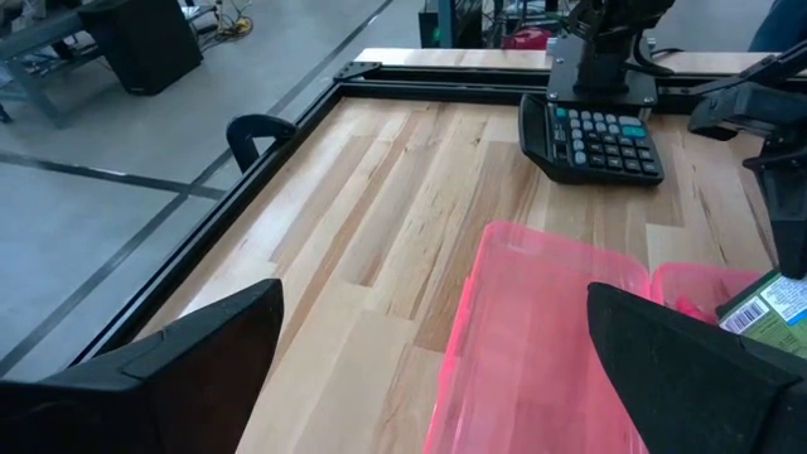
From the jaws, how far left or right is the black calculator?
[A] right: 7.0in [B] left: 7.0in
A
